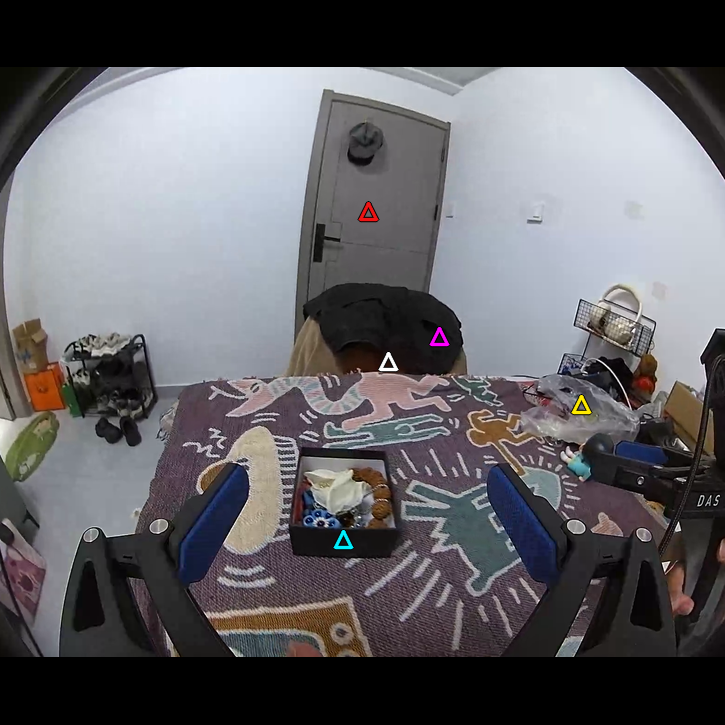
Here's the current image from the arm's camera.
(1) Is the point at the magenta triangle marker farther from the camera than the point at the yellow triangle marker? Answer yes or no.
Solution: yes
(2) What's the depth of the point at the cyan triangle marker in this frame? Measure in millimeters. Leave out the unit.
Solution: 228
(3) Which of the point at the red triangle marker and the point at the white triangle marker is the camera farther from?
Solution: point at the red triangle marker
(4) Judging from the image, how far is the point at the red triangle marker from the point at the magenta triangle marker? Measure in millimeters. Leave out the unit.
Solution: 1147
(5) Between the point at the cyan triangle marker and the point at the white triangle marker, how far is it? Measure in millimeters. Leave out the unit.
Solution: 652
